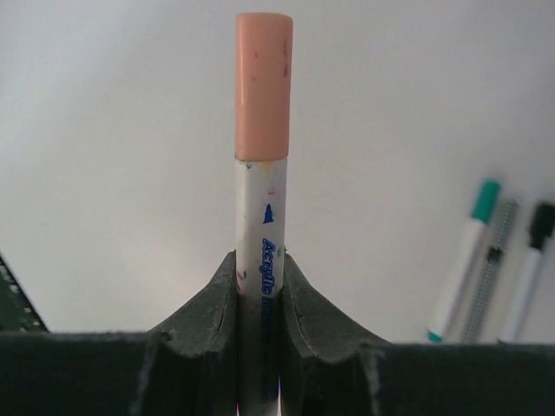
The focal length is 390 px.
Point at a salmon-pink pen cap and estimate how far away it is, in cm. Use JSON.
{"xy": [265, 29], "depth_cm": 7.8}
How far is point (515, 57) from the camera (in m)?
0.281
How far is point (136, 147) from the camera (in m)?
0.380
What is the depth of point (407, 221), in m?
0.293
